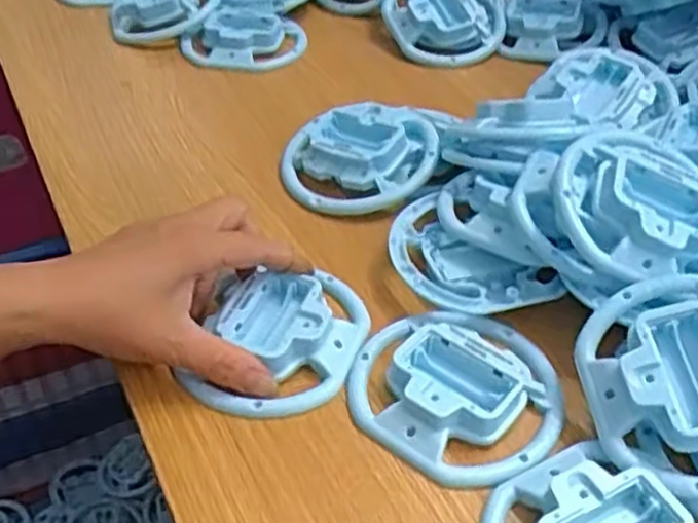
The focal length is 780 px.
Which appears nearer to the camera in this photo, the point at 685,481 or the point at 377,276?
the point at 685,481

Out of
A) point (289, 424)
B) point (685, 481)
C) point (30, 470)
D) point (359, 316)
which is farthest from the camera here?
point (30, 470)

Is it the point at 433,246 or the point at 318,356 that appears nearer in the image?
the point at 318,356

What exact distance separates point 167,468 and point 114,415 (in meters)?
0.79

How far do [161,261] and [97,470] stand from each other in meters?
0.84

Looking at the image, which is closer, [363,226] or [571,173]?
[571,173]

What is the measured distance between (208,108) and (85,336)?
28.3cm

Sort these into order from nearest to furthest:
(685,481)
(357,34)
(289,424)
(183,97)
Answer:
(685,481) → (289,424) → (183,97) → (357,34)

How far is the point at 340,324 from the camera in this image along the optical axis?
406 mm

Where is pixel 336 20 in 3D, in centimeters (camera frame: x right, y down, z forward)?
(-1.1, -21.5, 68.9)

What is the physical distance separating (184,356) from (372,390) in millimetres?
93

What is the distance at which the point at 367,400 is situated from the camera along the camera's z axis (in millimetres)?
383

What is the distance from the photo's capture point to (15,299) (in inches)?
13.52

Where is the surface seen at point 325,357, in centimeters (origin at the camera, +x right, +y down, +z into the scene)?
(-1.2, 4.8, 39.3)

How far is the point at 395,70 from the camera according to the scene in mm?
634

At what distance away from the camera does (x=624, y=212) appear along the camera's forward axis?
0.39 metres

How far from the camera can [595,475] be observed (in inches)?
12.98

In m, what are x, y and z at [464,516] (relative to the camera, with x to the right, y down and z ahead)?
(0.050, 0.111, 0.338)

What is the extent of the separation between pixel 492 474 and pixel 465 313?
94 mm

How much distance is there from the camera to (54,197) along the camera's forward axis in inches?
19.98

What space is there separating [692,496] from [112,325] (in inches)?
10.45

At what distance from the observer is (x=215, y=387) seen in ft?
1.24

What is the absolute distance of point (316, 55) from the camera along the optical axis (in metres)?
0.66
